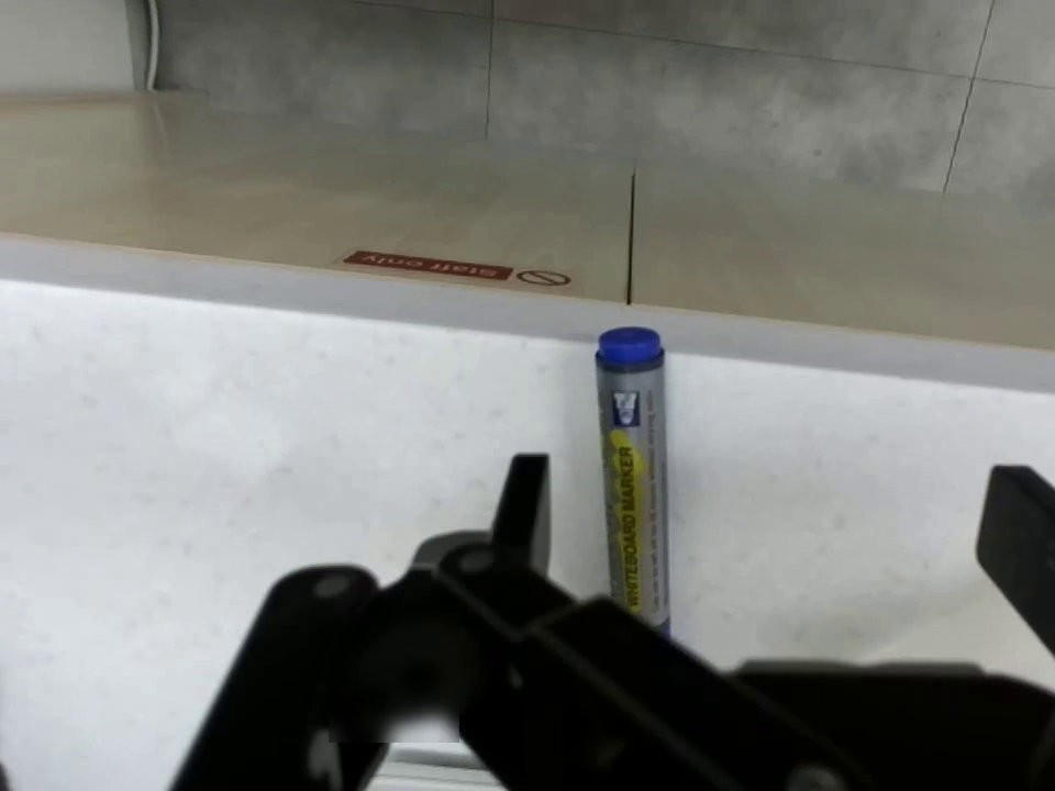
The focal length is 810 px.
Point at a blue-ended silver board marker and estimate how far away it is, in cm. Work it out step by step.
Position in the image: (628, 347)
Opposite edges: (605, 481), (666, 480)
Size in the image = √((666 - 605)² + (481 - 480)²) = 61 px
Physical size ≈ 1.7 cm
Distance from the camera = focal length · physical size / size in the image = 810 · 1.7 / 61 = 22.6 cm
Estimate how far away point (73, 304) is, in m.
0.224
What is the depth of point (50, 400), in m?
0.235
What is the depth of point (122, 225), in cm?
33.8
